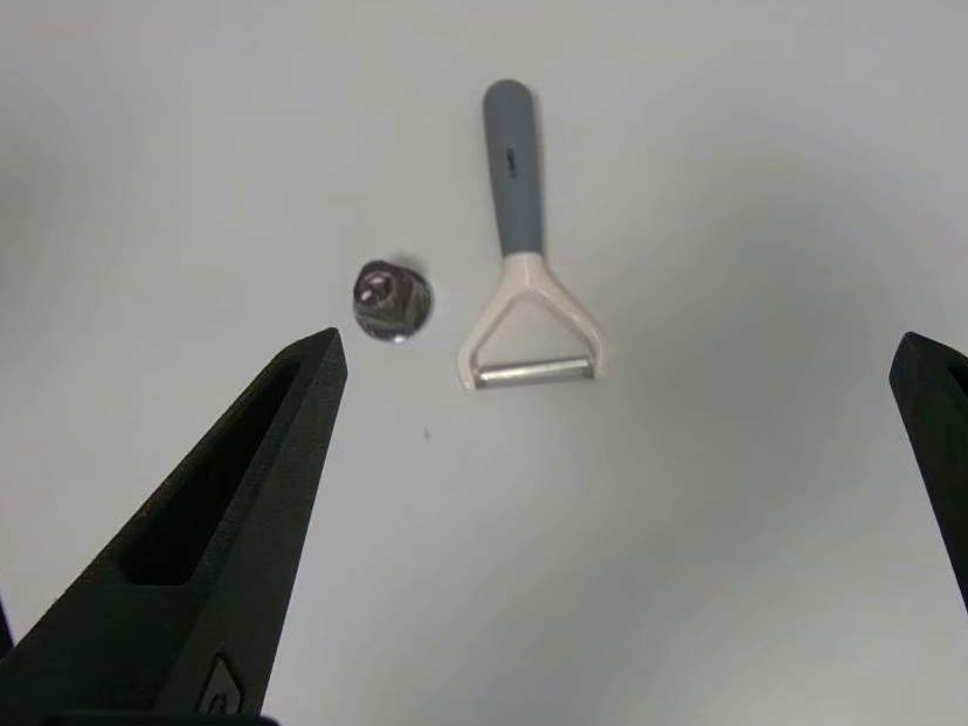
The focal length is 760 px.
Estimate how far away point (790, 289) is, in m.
0.393
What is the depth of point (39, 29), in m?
0.432
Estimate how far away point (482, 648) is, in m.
0.351
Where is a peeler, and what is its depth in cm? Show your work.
Location: (530, 283)
Endpoints: (505, 79), (534, 383)
Apparent size = sqrt((534 - 505)**2 + (383 - 79)**2) = 305 px
True size ~ 16.5 cm
Depth = focal length * true size / apparent size = 760 * 16.5 / 305 = 41.1 cm
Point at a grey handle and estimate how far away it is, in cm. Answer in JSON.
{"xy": [510, 98], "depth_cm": 40.2}
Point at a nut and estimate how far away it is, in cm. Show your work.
Location: (389, 295)
Endpoints: (353, 290), (428, 315)
Apparent size = sqrt((428 - 353)**2 + (315 - 290)**2) = 79 px
True size ~ 4.0 cm
Depth = focal length * true size / apparent size = 760 * 4.0 / 79 = 38.5 cm
